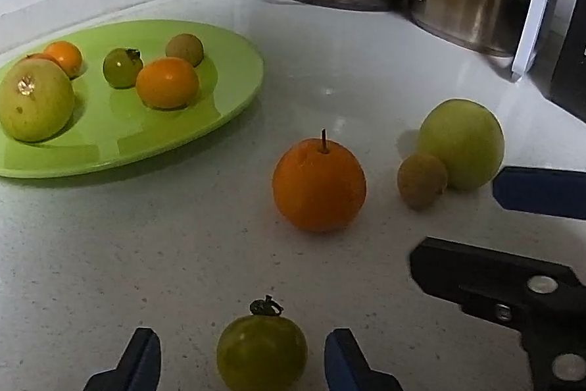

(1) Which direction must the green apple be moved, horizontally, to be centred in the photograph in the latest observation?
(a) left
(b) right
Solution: (a) left
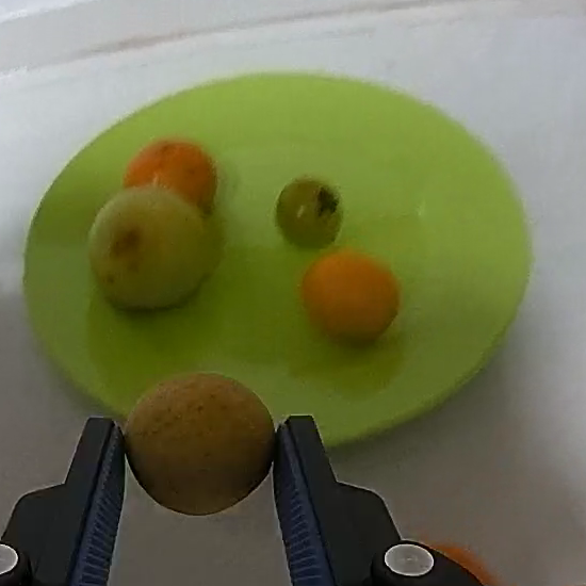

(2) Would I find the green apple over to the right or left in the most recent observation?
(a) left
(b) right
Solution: (a) left
